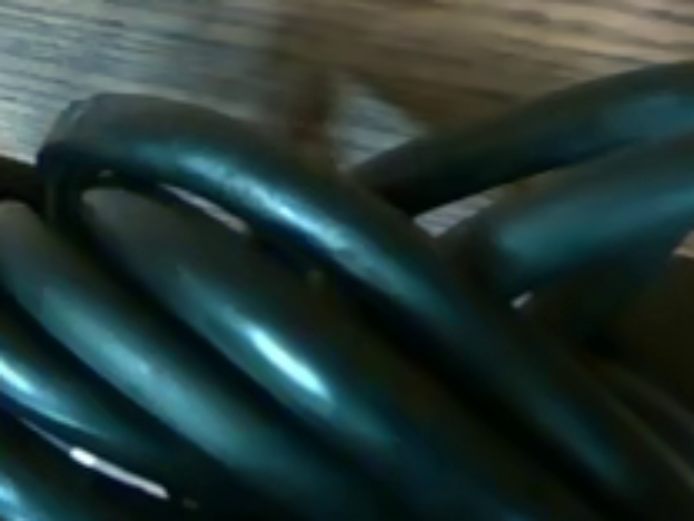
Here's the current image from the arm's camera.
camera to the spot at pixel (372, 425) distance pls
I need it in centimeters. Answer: It's roughly 8 cm from the lens.
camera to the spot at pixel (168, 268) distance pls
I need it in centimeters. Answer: It's roughly 8 cm from the lens.
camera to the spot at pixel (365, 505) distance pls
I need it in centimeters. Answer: It's roughly 8 cm from the lens.
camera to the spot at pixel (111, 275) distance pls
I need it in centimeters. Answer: It's roughly 9 cm from the lens.
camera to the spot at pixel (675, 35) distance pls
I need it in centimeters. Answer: It's roughly 12 cm from the lens.
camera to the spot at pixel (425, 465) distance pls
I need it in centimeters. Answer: It's roughly 8 cm from the lens.
